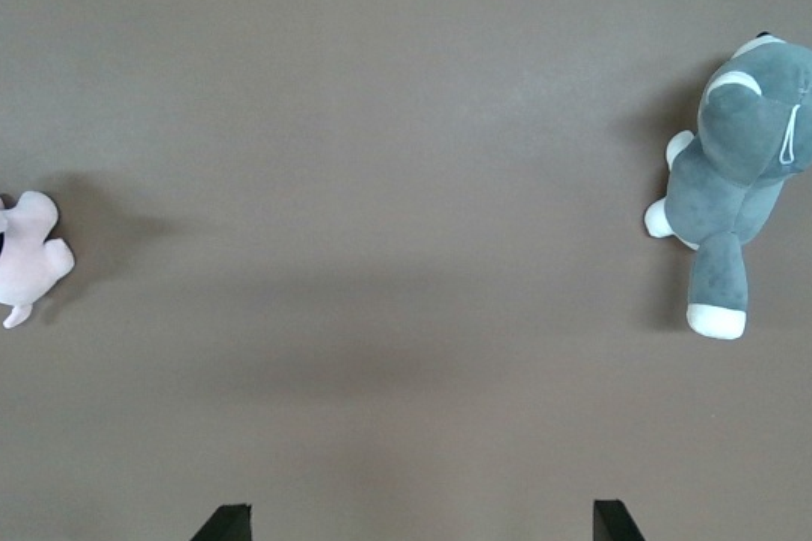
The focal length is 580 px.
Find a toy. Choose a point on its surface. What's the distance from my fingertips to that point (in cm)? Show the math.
Where the fingertips would meet: pixel (422, 510), depth: about 16.4 cm
Toy: pixel (20, 263), depth: about 58.2 cm
Forward = object depth - fingertip depth = 58.2 - 16.4 = 41.8 cm
Right of the fingertips: about -43.7 cm
Down from the fingertips: about -9.6 cm
Total distance = sqrt(forward^2 + right^2 + down^2) = sqrt(41.8^2 + (-43.7)^2 + (-9.6)^2) = 61.2 cm
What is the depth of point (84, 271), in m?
0.646
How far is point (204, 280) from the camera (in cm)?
64.5
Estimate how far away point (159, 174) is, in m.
0.621
